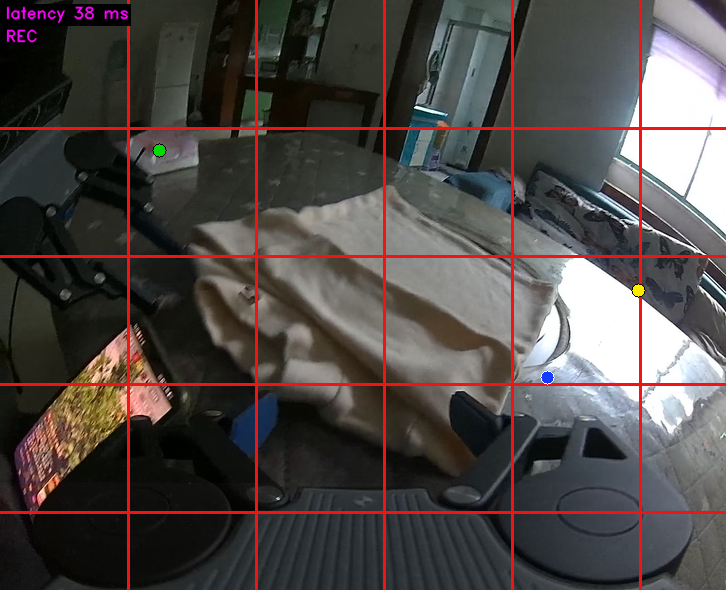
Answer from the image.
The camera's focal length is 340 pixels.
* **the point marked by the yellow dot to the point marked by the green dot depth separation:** 941 millimeters.
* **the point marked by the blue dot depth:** 260 millimeters.
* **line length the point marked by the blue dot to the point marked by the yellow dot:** 1707 millimeters.
